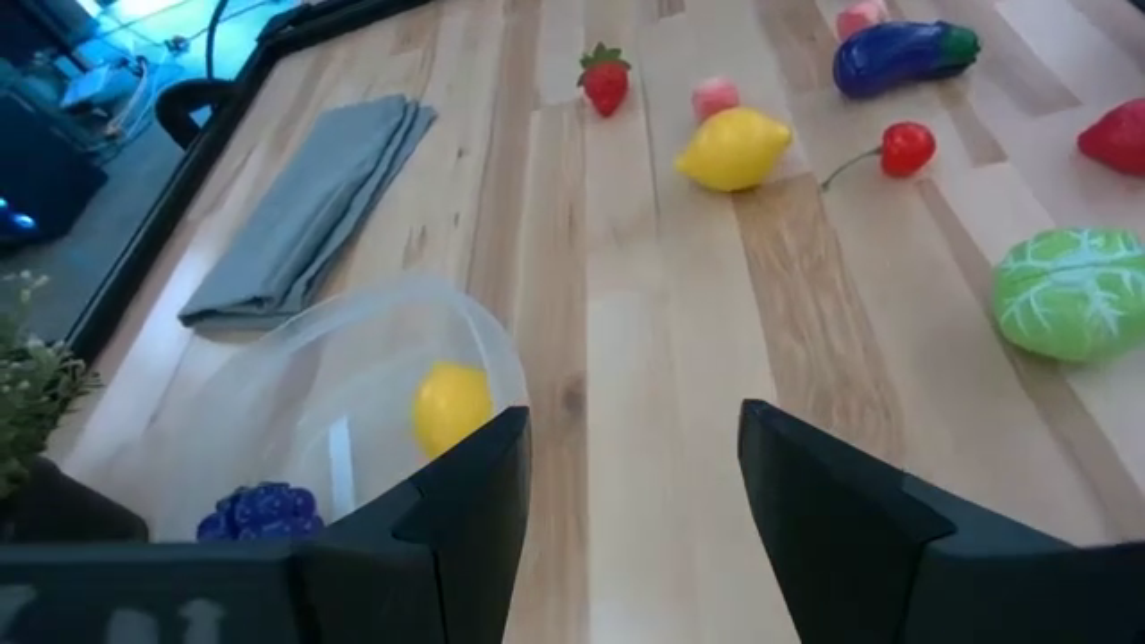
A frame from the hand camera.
estimated width of the yellow fruit seen at [729, 158]: 5 centimeters
the red strawberry seen at [605, 68] grip opening: 4 centimeters
nearer to lens (the container / the red strawberry seen at [605, 68]): the container
